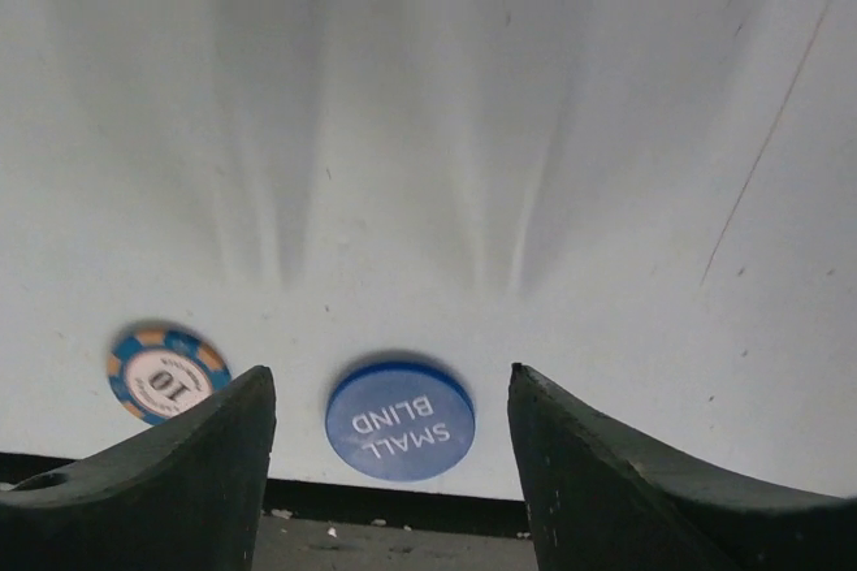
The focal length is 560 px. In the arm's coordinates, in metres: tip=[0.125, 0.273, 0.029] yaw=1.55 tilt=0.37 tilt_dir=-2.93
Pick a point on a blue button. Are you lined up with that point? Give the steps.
Blue button: at (402, 425)
Going straight down, the gripper lands at: (398, 337)
Gap right in the image ≈ 0.002 m
Gap up in the image ≈ -0.033 m
Image right, in the arm's axes = (cos(yaw), sin(yaw)) = (cos(1.55), sin(1.55)) = (0.021, 1.000)
Image up, in the arm's axes = (-sin(yaw), cos(yaw)) = (-1.000, 0.021)
Move = gap right × image right + gap up × image up = 0.002 × (0.021, 1.000) + (-0.033) × (-1.000, 0.021) = (0.033, 0.001) m
Target = tip + move = (0.125, 0.273) + (0.033, 0.001) = (0.158, 0.274) m
Distance to move = √(0.033² + 0.001²) = 0.033 m
Lined up (within 0.02 m)? 0.033 ≥ 0.02, so no
